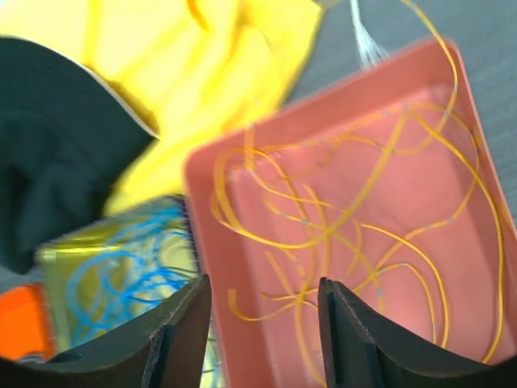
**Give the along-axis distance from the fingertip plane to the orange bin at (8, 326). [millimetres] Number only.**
136

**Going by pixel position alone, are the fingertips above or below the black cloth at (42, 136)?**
below

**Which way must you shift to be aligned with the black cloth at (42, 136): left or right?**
left

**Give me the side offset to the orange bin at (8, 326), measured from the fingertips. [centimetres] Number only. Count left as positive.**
+30.6

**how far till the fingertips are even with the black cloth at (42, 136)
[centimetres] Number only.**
20.9

